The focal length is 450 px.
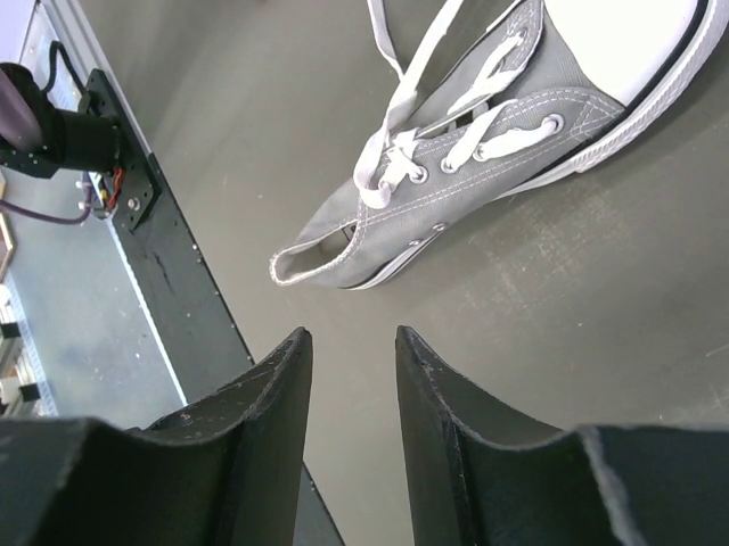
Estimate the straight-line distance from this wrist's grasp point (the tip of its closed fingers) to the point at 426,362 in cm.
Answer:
4.2

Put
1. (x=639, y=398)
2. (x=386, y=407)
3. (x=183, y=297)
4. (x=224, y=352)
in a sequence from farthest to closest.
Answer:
(x=183, y=297), (x=224, y=352), (x=386, y=407), (x=639, y=398)

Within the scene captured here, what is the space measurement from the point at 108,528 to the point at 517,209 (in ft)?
0.832

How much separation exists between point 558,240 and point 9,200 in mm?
885

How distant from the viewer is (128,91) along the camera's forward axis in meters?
0.503

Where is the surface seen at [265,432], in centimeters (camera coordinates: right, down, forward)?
(-1.7, 2.6, 7.5)

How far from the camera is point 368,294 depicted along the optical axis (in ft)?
1.068

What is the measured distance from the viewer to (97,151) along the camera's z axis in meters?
0.477

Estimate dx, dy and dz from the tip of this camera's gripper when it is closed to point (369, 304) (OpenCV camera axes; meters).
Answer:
(0.007, 0.000, 0.177)

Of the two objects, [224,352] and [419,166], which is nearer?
[419,166]

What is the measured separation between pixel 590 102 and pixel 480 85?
51 millimetres

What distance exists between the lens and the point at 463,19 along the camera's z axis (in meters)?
0.266

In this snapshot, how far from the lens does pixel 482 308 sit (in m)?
0.275

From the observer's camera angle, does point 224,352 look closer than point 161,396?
Yes

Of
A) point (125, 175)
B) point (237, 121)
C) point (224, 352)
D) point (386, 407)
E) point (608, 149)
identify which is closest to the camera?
point (608, 149)

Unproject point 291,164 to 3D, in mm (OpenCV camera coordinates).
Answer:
(-59, -91, 360)

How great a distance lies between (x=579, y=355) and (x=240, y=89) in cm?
34.0

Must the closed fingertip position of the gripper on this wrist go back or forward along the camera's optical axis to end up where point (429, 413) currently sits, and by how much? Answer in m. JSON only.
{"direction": "back", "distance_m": 0.066}

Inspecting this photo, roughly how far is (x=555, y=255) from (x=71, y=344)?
2.193 ft

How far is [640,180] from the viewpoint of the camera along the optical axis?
22.0 cm

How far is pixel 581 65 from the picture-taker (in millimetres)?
190

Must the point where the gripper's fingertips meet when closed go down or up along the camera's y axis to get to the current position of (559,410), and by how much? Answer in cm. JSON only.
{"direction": "down", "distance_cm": 5.6}

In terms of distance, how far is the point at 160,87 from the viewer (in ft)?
1.522

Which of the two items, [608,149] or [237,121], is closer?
[608,149]

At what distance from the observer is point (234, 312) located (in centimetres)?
42.0

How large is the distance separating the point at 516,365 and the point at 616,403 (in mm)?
55

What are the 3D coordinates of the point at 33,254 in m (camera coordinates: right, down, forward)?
(-0.525, -0.036, 0.701)
